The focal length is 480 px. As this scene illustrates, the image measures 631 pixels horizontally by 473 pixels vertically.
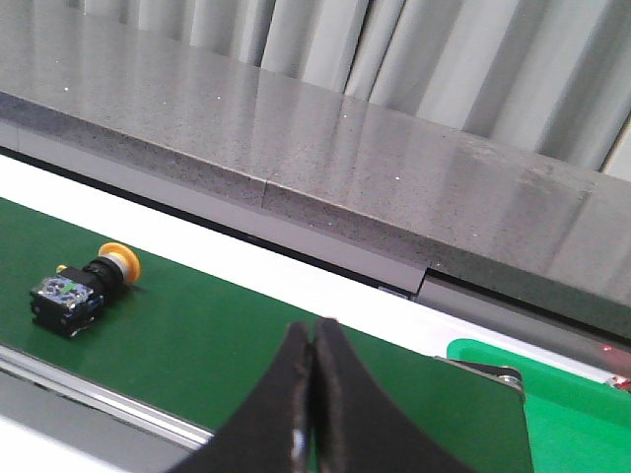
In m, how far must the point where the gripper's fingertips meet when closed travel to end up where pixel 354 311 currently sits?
0.457

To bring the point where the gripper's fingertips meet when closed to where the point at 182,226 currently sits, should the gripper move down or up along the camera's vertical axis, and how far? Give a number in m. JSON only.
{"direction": "up", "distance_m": 0.031}

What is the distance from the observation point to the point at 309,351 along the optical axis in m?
0.094

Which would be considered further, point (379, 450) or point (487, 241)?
point (487, 241)

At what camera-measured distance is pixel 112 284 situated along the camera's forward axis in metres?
0.378

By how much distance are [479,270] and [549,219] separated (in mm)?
234

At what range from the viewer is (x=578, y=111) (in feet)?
3.486

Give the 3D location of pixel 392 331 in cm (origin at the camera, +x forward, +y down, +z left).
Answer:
(55.1, 12.1, -9.1)

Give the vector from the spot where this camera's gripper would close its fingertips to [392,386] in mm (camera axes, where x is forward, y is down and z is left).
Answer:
(261, 93, -59)

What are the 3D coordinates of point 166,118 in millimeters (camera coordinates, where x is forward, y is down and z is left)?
(700, -153, 210)

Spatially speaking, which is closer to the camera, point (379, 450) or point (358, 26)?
point (379, 450)

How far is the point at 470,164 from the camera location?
89.0 centimetres

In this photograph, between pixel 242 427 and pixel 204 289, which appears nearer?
pixel 242 427

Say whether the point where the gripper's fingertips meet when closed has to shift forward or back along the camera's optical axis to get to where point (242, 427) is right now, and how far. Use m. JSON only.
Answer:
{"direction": "back", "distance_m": 0.046}

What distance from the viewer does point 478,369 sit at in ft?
1.403

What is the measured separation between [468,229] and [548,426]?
24.0cm

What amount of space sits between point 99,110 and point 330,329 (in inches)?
25.51

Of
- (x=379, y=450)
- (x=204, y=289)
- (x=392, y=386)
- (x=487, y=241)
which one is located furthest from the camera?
(x=487, y=241)

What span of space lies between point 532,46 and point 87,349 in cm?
104.8

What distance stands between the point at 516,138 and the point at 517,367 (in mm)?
731

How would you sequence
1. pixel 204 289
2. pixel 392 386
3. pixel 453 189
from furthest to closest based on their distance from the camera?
pixel 453 189
pixel 204 289
pixel 392 386

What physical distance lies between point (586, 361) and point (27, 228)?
0.626 metres

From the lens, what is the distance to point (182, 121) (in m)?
0.705

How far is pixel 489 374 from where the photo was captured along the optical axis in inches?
16.33

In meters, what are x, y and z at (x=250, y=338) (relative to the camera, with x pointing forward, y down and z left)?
(0.387, 0.090, 0.049)

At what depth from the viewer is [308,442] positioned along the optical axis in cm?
6.9

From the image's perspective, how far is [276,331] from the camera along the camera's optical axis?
1.315 ft
